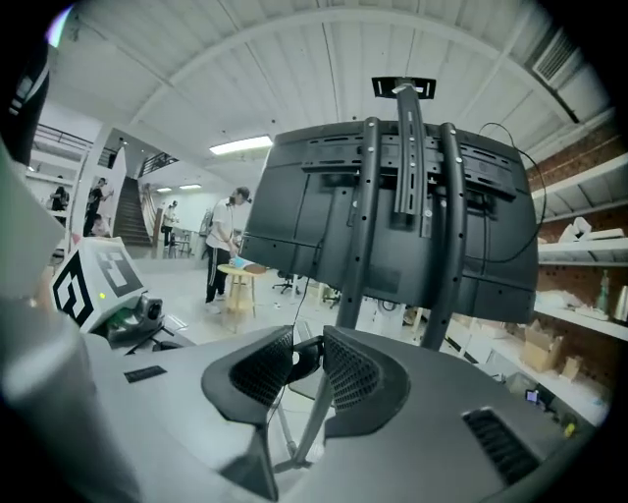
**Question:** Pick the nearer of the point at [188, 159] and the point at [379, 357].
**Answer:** the point at [379, 357]

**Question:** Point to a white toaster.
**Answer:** no white toaster visible

